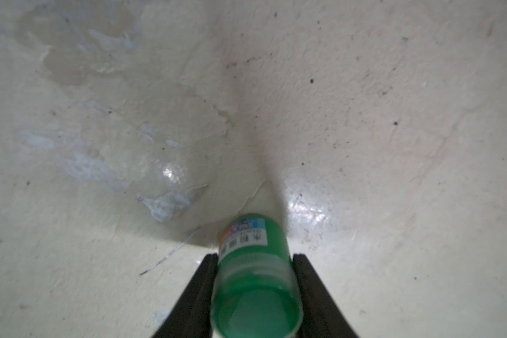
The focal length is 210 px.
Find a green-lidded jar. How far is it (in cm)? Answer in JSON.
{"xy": [257, 301], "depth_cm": 6.7}
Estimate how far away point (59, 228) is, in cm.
9.0
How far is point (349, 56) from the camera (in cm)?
8.0
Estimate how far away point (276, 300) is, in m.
0.07
